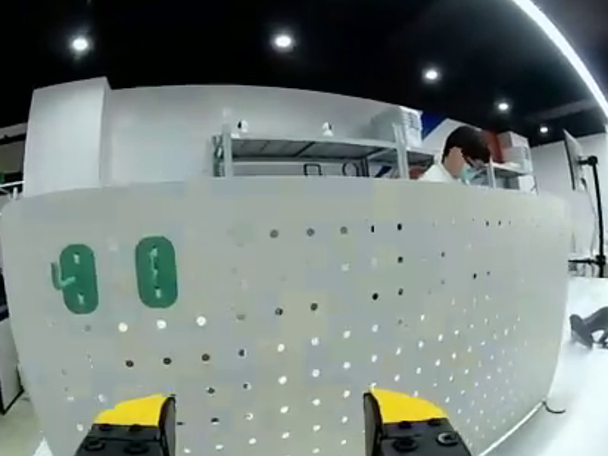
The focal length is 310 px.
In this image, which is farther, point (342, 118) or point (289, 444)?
point (342, 118)

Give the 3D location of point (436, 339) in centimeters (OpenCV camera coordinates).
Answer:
(12.5, 9.9, 25.7)

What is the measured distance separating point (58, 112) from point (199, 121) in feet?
4.199

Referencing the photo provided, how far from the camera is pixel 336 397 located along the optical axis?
0.217m

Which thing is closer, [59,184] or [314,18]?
[59,184]

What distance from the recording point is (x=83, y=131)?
1.913 m

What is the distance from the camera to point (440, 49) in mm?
2700

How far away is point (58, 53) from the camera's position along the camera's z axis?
5.830 feet

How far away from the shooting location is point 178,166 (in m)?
2.474

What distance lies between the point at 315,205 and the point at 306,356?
10.7 cm

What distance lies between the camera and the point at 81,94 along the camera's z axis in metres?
1.908

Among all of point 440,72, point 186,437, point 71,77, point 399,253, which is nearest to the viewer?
point 186,437

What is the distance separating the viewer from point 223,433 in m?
0.183

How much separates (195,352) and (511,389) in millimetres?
421

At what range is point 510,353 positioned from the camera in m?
0.313

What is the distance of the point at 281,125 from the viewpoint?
9.378 feet

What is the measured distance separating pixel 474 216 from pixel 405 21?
2957 mm

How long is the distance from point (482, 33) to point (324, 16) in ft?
5.511

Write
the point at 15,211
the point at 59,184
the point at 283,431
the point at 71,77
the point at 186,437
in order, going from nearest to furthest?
the point at 15,211 < the point at 186,437 < the point at 283,431 < the point at 59,184 < the point at 71,77

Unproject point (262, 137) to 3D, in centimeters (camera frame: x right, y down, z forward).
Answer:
(-28.1, -64.7, 213.6)

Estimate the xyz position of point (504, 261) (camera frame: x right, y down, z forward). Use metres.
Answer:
(0.231, 0.032, 0.302)

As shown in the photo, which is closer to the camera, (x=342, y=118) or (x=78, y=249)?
(x=78, y=249)

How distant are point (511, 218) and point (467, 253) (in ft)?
0.338
